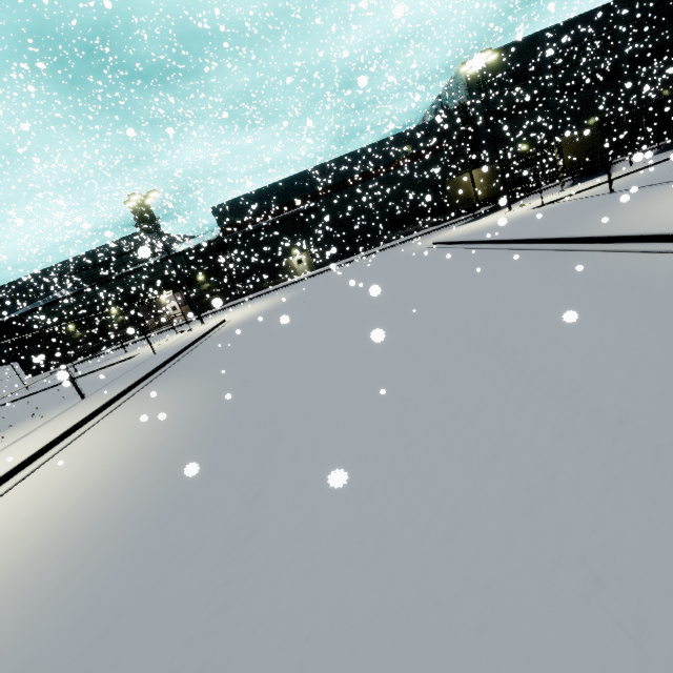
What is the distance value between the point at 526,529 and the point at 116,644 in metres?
3.47

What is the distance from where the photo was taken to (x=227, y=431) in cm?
612

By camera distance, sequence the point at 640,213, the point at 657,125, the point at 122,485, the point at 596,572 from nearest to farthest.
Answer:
1. the point at 596,572
2. the point at 122,485
3. the point at 640,213
4. the point at 657,125

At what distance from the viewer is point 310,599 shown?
2584 mm

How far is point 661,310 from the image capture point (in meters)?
4.71

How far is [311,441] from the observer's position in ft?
15.6

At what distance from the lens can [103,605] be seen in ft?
10.8

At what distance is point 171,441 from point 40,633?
3525 millimetres

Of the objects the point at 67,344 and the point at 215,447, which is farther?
the point at 67,344

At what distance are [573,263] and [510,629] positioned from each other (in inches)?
336

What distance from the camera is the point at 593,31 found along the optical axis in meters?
35.2

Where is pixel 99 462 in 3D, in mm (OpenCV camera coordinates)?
(-4925, 2610, 6988)

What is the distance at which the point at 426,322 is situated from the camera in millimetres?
7953

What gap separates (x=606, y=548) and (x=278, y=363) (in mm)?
7757

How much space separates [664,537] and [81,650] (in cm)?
457

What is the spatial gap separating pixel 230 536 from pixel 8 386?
60509 millimetres

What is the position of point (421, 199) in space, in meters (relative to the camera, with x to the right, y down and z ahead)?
(10.03, -16.26, 39.88)

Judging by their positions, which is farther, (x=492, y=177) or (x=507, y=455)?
(x=492, y=177)

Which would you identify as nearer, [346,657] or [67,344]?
[346,657]

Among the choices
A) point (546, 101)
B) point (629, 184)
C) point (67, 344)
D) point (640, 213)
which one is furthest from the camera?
point (67, 344)

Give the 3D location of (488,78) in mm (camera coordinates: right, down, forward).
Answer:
(16510, -28050, 36562)

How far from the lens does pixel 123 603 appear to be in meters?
3.21

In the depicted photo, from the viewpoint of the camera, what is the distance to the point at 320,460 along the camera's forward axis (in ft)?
14.0
